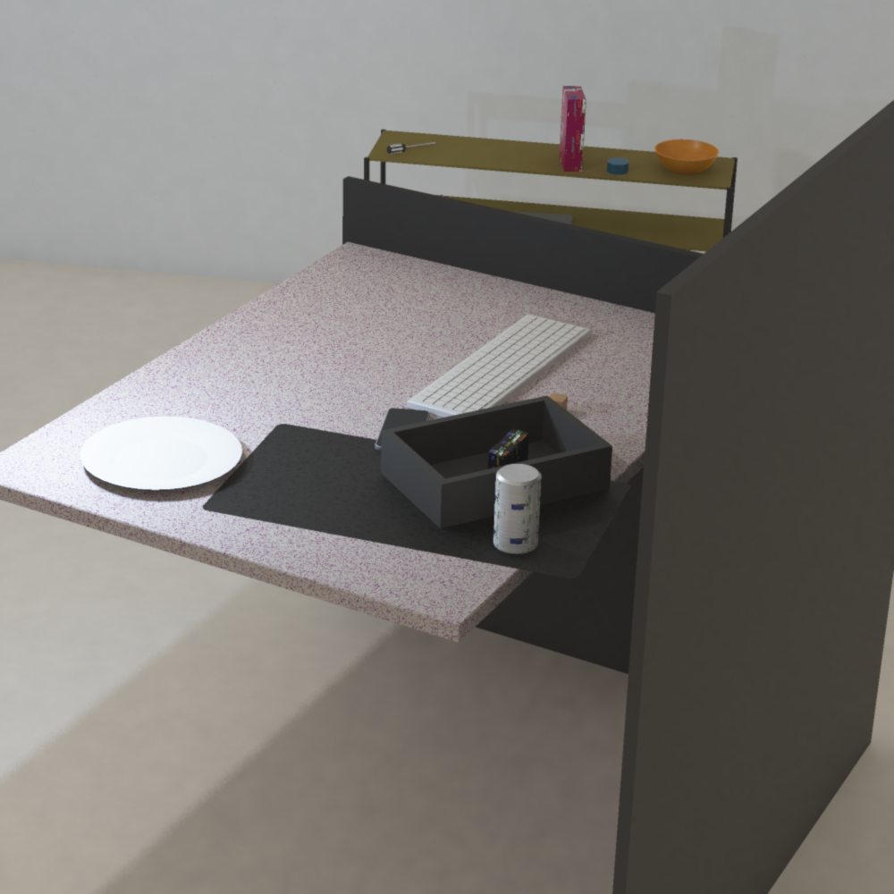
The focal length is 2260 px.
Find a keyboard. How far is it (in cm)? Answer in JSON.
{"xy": [501, 366], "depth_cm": 388.6}
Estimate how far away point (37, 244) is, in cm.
632.7
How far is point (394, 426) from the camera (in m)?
3.684
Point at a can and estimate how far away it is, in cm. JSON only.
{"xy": [517, 509], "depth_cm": 329.3}
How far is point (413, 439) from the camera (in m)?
3.541
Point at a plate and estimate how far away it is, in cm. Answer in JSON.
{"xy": [161, 452], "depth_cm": 359.0}
